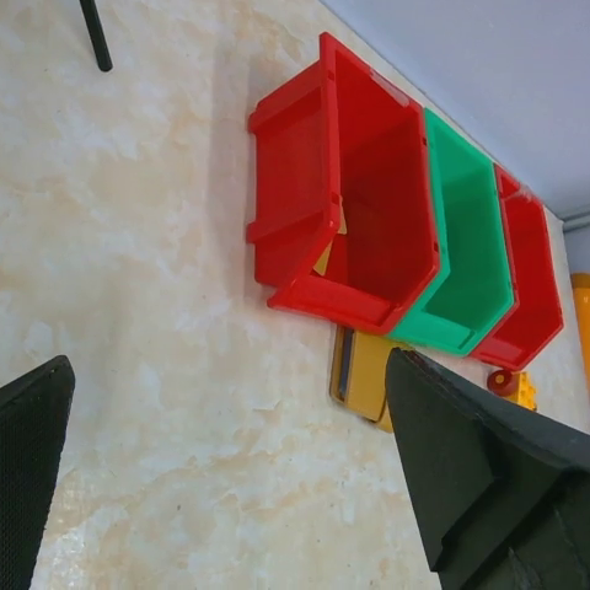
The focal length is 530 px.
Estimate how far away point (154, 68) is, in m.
0.350
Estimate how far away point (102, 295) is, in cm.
28.9
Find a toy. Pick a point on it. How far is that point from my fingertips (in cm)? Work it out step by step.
Where the fingertips would meet: pixel (237, 364), depth ≈ 14.9 cm
Toy: pixel (509, 384), depth ≈ 55.0 cm
Ahead = object depth − fingertip depth = 55.0 − 14.9 = 40.1 cm
Right of the fingertips ≈ 28.3 cm
Down from the fingertips ≈ 7.3 cm
Distance = √(ahead² + right² + down²) = √(40.1² + 28.3² + 7.3²) = 49.6 cm
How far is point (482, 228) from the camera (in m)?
0.483
